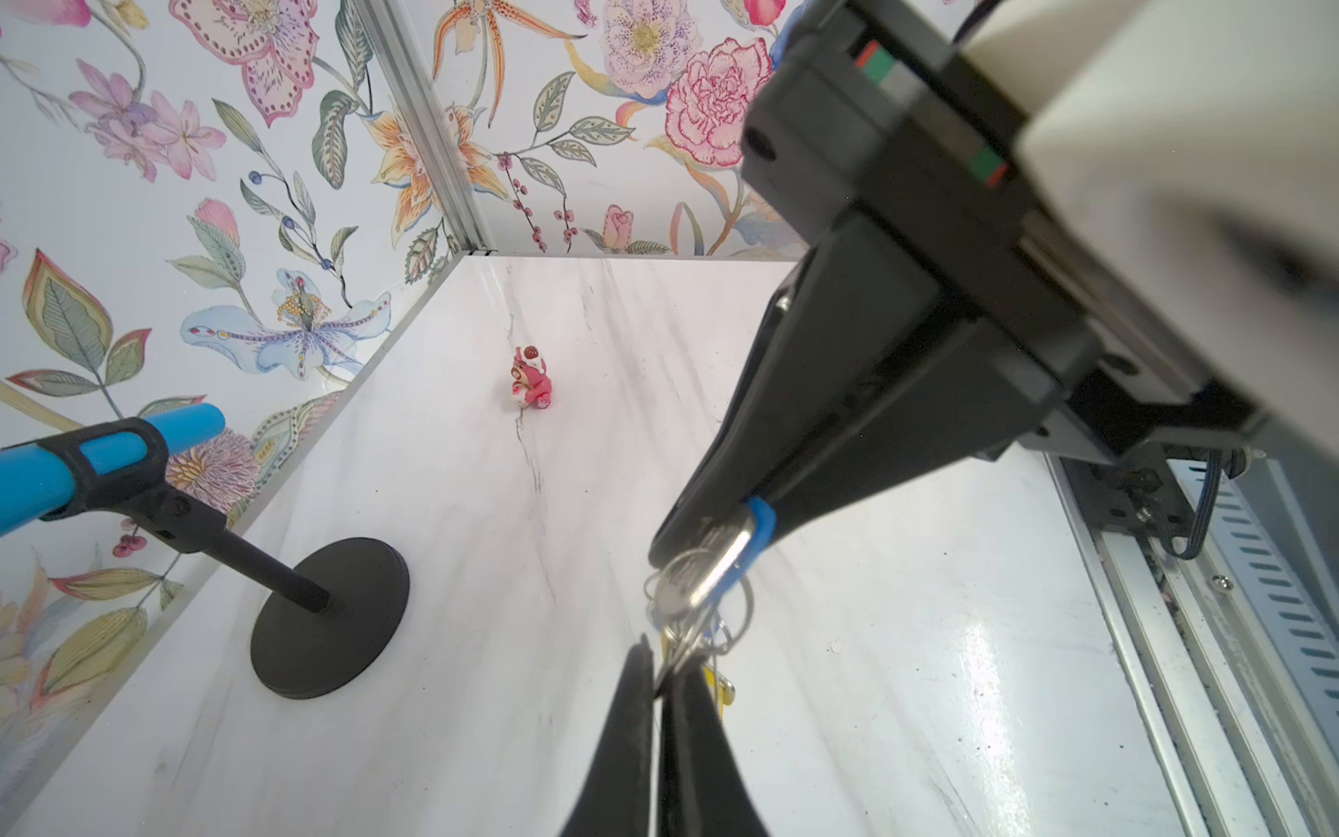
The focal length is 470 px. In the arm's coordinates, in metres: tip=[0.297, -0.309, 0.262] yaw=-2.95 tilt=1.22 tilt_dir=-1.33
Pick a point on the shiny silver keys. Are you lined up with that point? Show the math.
Shiny silver keys: pixel (715, 559)
Going straight down, the gripper lands at: (711, 810)
Error right in the picture ≈ 0.014 m
Error up in the picture ≈ 0.013 m
Picture right, in the arm's axes = (cos(yaw), sin(yaw)) = (cos(-2.95), sin(-2.95)) = (-0.982, -0.190)
Picture up, in the arm's axes = (-sin(yaw), cos(yaw)) = (0.190, -0.982)
Move = error right · picture right + error up · picture up = 0.014 · (-0.982, -0.190) + 0.013 · (0.190, -0.982) = (-0.011, -0.015) m
Goal = tip + move = (0.297, -0.309) + (-0.011, -0.015) = (0.286, -0.324) m
Length of the move = √((-0.011)² + (-0.015)²) = 0.019 m
Lined up (within 0.02 m)? 0.019 < 0.02, so yes
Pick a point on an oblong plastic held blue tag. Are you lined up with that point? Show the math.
Oblong plastic held blue tag: pixel (761, 516)
Going straight down, the gripper lands at: (711, 810)
Error right in the picture ≈ 0.022 m
Error up in the picture ≈ 0.019 m
Picture right, in the arm's axes = (cos(yaw), sin(yaw)) = (cos(-2.95), sin(-2.95)) = (-0.982, -0.190)
Picture up, in the arm's axes = (-sin(yaw), cos(yaw)) = (0.190, -0.982)
Move = error right · picture right + error up · picture up = 0.022 · (-0.982, -0.190) + 0.019 · (0.190, -0.982) = (-0.018, -0.023) m
Goal = tip + move = (0.297, -0.309) + (-0.018, -0.023) = (0.279, -0.332) m
Length of the move = √((-0.018)² + (-0.023)²) = 0.029 m
Lined up (within 0.02 m)? 0.029 ≥ 0.02, so no
